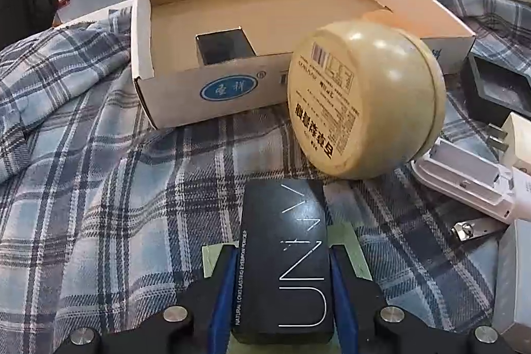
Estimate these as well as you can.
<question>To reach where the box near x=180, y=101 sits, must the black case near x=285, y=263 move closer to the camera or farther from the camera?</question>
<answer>farther</answer>
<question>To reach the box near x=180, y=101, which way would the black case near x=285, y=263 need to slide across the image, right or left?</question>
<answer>left</answer>
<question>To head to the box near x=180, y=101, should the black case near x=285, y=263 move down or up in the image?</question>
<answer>up</answer>
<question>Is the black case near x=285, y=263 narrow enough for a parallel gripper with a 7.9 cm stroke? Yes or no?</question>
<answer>Yes.</answer>
